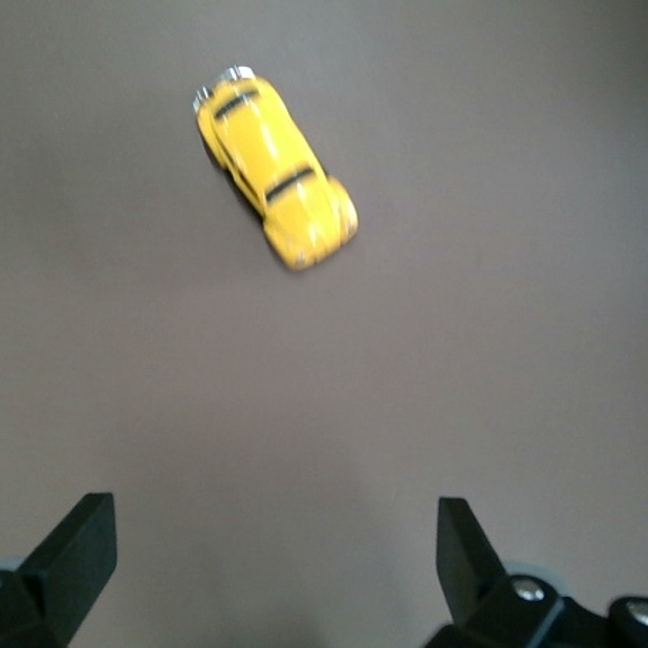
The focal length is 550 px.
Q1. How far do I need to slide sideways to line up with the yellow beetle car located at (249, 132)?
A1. 2.3 centimetres to the left

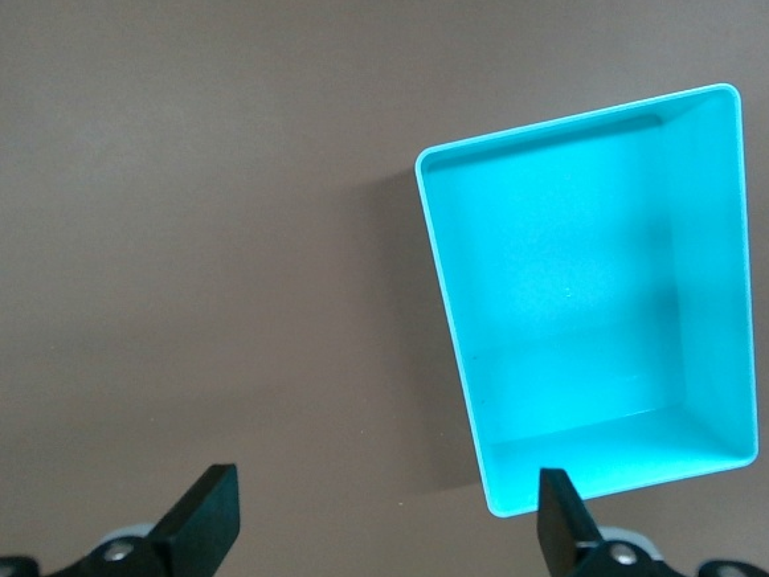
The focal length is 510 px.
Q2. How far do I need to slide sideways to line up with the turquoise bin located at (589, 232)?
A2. 16.9 centimetres to the right

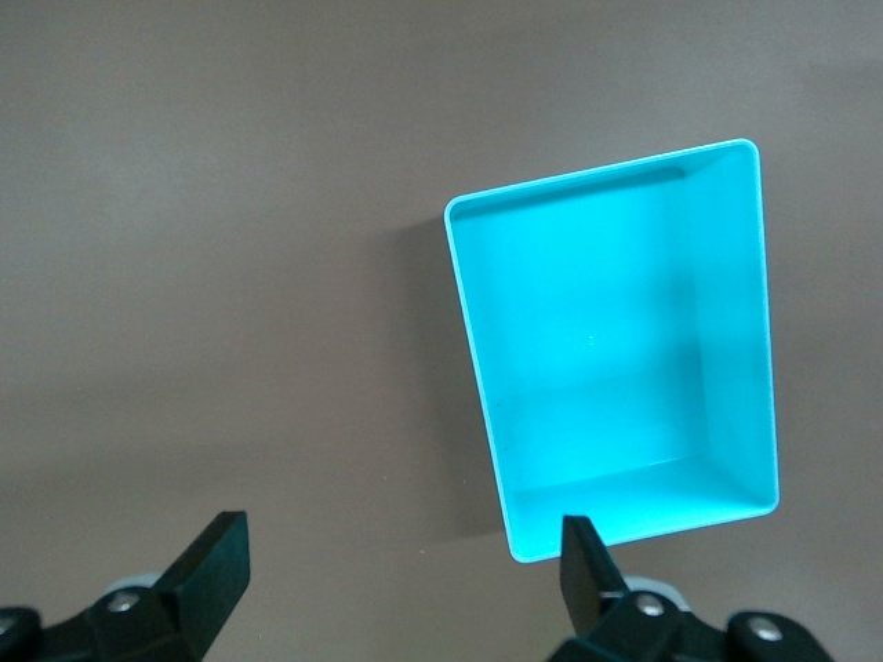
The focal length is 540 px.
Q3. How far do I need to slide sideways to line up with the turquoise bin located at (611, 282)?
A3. 17.5 centimetres to the right

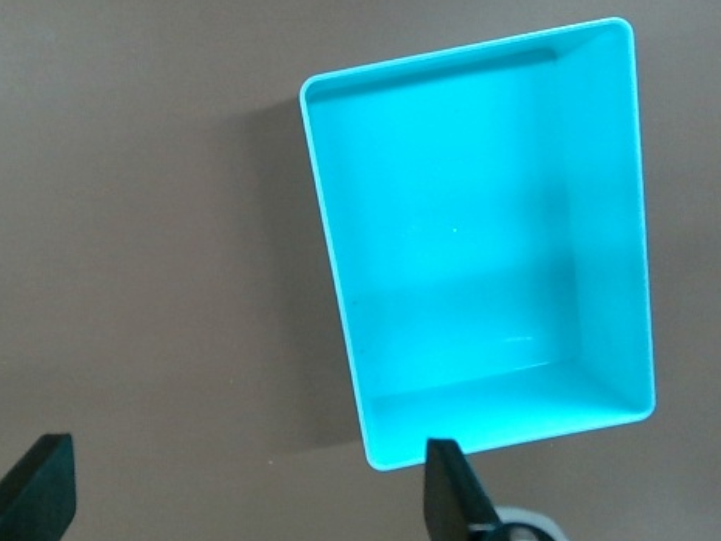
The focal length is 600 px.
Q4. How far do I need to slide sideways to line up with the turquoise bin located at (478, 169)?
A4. 18.0 centimetres to the right

